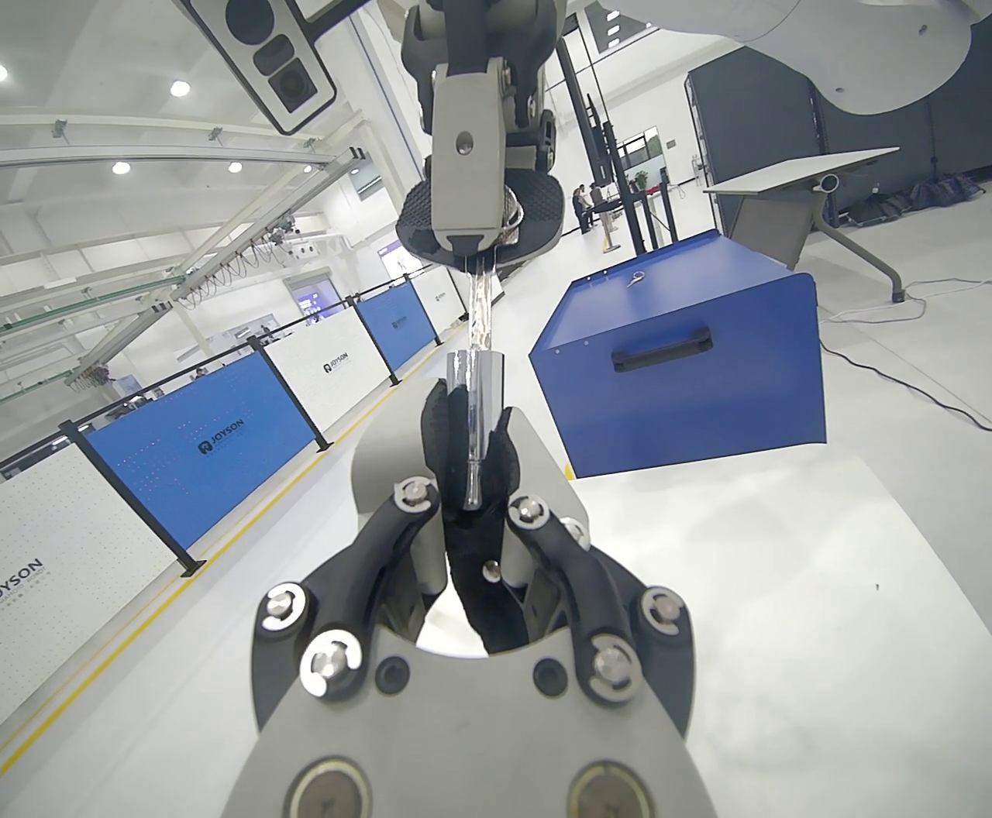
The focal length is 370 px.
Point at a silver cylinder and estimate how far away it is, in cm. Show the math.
Location: (477, 370)
Edge pixels: (475, 349), (475, 509)
Size in the image = 509 - 349 = 160 px
Physical size ≈ 5.1 cm
Distance = focal length × physical size / size in the image = 370 × 5.1 / 160 = 11.8 cm
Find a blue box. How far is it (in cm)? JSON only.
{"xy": [700, 359], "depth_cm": 55.3}
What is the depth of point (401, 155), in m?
5.354
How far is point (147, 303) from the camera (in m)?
5.198
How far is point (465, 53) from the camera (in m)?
0.108
